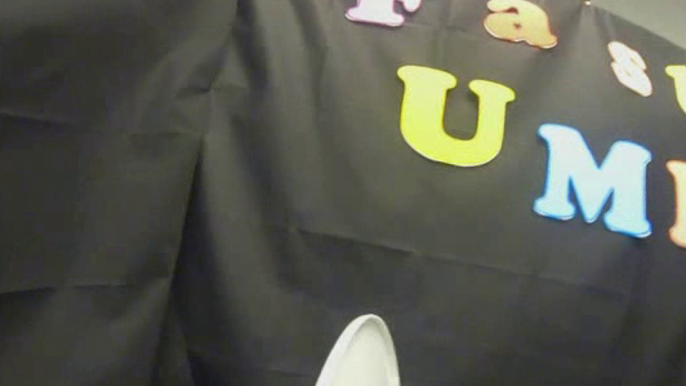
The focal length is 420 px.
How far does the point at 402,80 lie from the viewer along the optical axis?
1.213 metres

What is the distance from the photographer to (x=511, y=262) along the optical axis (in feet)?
3.404

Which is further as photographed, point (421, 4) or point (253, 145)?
point (421, 4)

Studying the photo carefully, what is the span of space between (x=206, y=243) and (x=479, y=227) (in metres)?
0.699

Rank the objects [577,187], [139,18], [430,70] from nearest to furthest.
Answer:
[139,18]
[577,187]
[430,70]

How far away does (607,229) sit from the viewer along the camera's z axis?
1041 mm

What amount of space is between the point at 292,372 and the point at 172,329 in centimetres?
33.4

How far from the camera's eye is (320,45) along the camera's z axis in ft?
4.024

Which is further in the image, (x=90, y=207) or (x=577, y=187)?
(x=577, y=187)

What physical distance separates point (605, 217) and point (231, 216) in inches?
40.54

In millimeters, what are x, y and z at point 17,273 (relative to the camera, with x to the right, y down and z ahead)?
(-595, 129, 601)

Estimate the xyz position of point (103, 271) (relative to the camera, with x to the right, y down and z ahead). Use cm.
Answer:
(-50.5, 16.8, 78.1)

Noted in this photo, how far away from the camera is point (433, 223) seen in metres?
1.080

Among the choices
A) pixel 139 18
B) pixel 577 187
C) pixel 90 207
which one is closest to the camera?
pixel 90 207

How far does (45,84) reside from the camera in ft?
2.247

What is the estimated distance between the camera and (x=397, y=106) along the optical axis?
1.188 metres

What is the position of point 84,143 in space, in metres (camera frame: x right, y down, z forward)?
(-0.522, -0.151, 0.767)

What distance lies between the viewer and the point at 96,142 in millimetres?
794

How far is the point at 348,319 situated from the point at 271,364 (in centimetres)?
24.0

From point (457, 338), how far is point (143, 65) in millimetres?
1096

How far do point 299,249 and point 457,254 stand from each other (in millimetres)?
405

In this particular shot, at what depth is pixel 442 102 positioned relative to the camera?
1.190 meters

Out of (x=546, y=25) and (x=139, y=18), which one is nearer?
(x=139, y=18)
